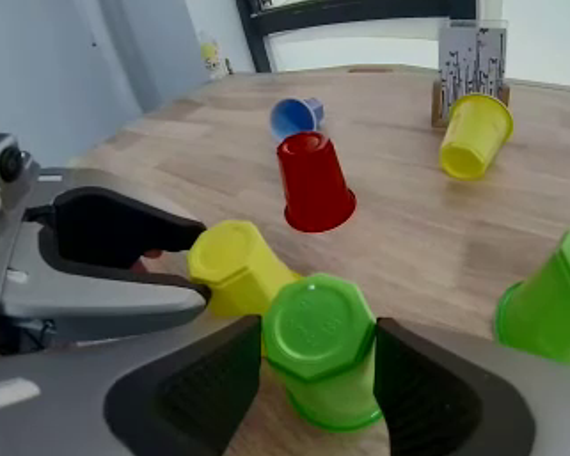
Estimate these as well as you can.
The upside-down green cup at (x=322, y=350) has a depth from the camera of 10.1 centimeters.
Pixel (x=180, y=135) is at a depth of 54.9 centimeters.
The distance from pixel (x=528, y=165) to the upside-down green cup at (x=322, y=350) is 29.9 centimeters.
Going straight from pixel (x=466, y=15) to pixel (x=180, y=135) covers 81.3 centimeters.
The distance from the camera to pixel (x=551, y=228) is 16.6 centimeters.
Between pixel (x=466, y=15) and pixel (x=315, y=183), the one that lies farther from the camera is pixel (x=466, y=15).
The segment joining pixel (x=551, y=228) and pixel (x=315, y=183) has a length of 21.4 centimeters.
